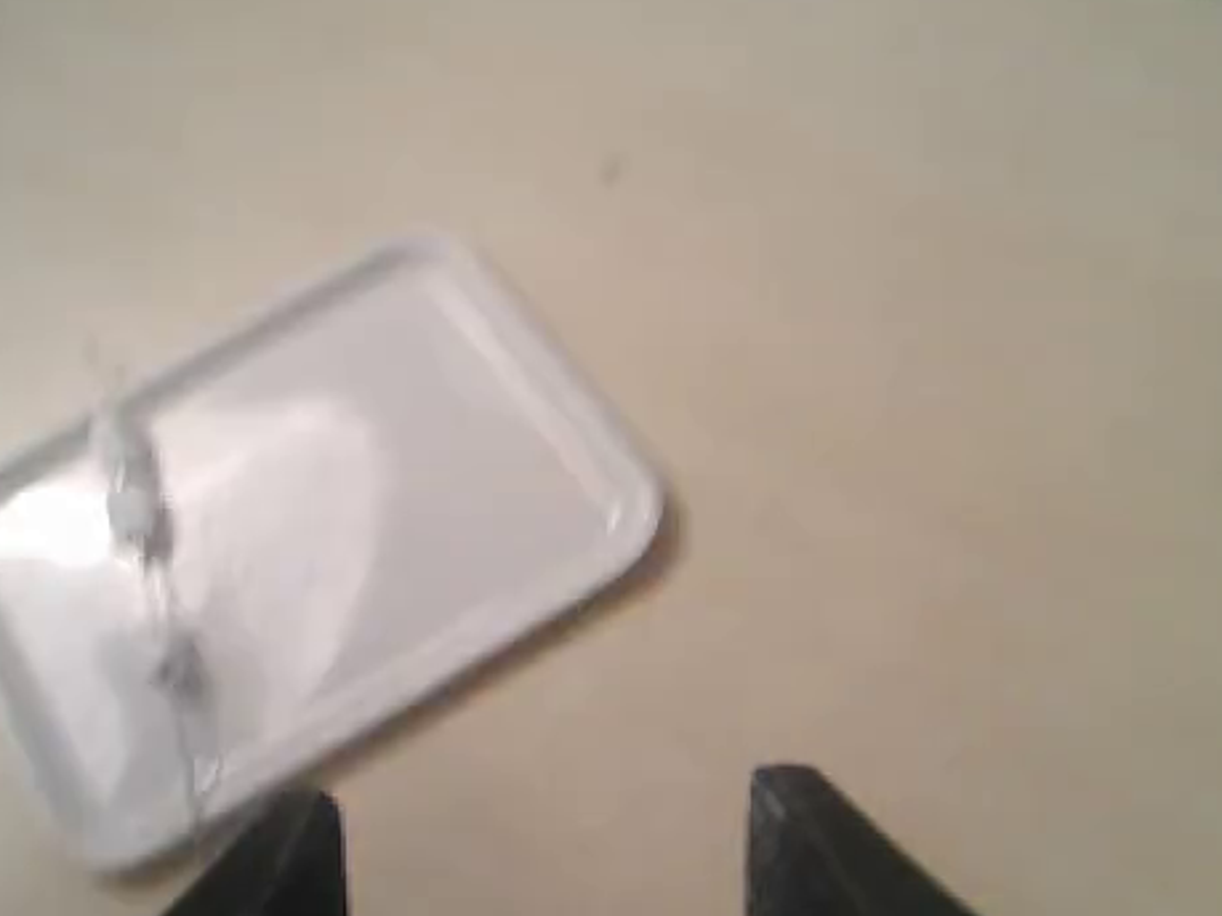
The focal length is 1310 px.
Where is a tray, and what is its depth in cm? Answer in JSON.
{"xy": [483, 469], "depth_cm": 50.7}
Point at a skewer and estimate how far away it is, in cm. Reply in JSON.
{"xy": [193, 752], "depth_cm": 48.2}
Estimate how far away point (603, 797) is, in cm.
44.5
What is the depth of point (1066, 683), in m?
0.430
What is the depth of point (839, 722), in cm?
44.0
